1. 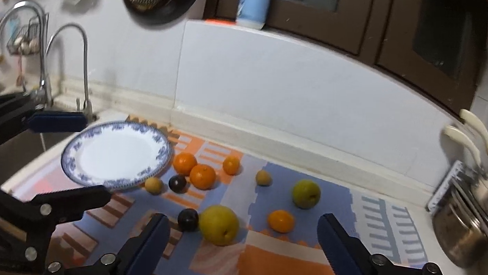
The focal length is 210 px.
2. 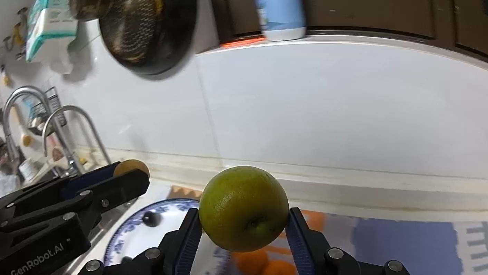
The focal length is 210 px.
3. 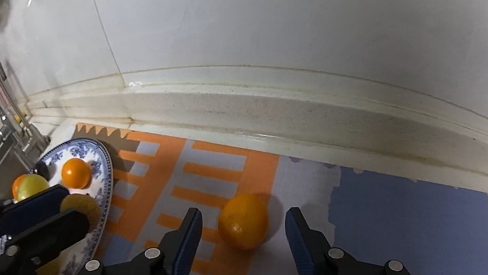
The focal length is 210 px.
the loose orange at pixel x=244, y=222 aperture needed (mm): 31
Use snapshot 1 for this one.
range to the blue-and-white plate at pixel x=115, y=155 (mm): 337
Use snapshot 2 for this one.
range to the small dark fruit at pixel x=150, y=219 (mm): 328
